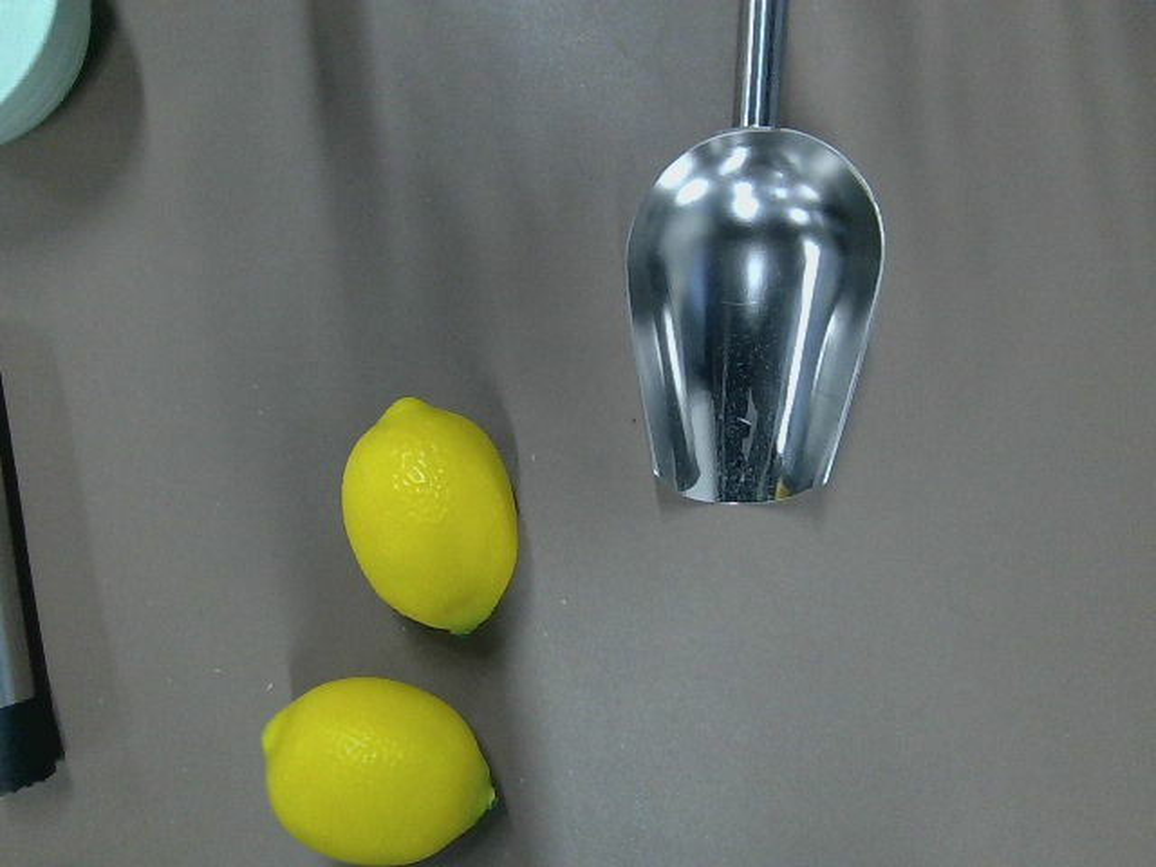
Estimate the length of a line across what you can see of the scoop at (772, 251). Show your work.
Real size ≈ 9.6 cm
Opposite edges: (627, 251), (882, 251)
Apparent size = 882 - 627 = 255 px
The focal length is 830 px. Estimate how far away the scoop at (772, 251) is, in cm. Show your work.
Depth = focal length · real size / apparent size = 830 · 9.6 / 255 = 31.2 cm
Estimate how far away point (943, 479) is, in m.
0.35
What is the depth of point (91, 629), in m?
0.37
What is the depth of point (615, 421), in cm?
35.8
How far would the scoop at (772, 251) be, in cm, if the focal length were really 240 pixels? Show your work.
Depth = focal length · real size / apparent size = 240 · 9.6 / 255 = 9.0 cm
